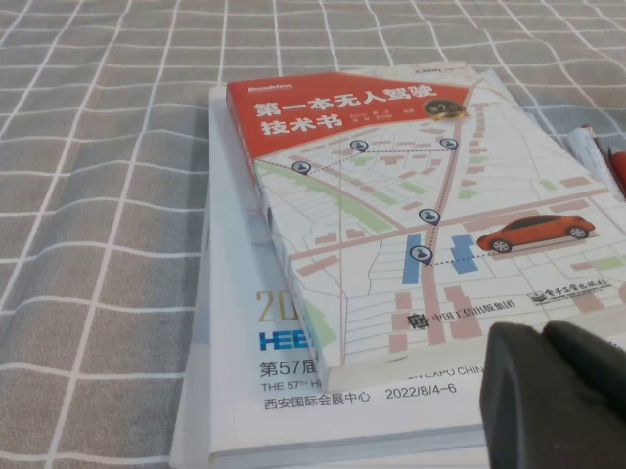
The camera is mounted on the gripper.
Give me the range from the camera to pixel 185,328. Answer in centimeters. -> Somewhere near 27.5 centimeters.
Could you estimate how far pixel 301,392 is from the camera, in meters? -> Its depth is about 0.233 meters.
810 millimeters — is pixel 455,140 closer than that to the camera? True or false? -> true
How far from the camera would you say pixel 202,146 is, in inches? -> 15.3 inches, roughly.
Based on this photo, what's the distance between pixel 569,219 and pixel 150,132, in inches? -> Roughly 10.3 inches in a straight line.
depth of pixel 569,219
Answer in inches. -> Approximately 11.3 inches.
